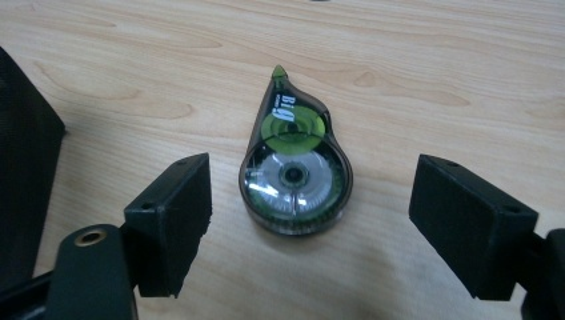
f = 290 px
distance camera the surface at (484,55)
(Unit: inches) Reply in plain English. The camera is 7 inches from the surface at (484,55).
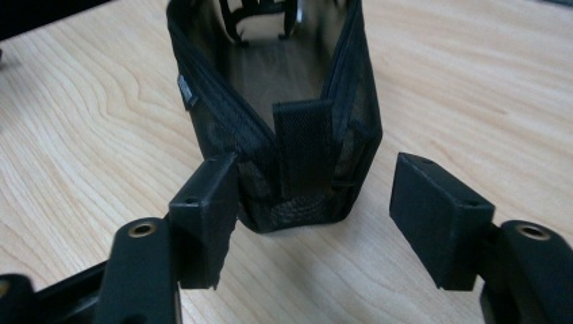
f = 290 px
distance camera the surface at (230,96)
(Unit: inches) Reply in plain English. The camera is 4 inches from the surface at (230,96).
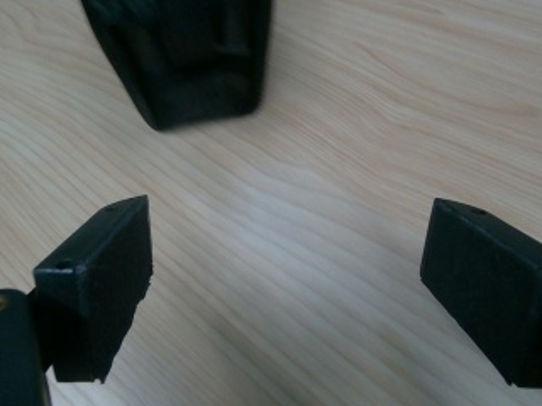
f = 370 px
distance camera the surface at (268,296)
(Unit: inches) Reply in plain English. The camera is 5 inches from the surface at (268,296).
